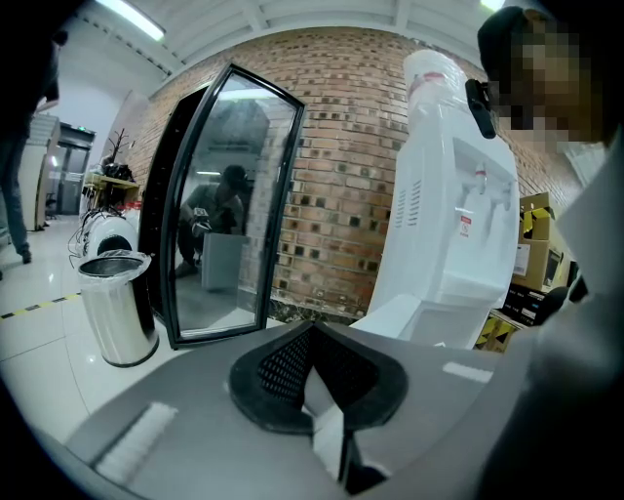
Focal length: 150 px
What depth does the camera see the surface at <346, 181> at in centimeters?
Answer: The distance between the lens and the surface at <346, 181> is 62.8 centimetres.
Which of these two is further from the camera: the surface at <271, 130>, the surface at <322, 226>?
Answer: Out of the surface at <271, 130> and the surface at <322, 226>, the one further from the camera is the surface at <322, 226>.
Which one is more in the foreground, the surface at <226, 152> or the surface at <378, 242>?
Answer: Of the surface at <226, 152> and the surface at <378, 242>, nearest the camera position is the surface at <226, 152>.
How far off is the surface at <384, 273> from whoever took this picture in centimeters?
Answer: The camera sees the surface at <384, 273> at a depth of 44.0 centimetres.
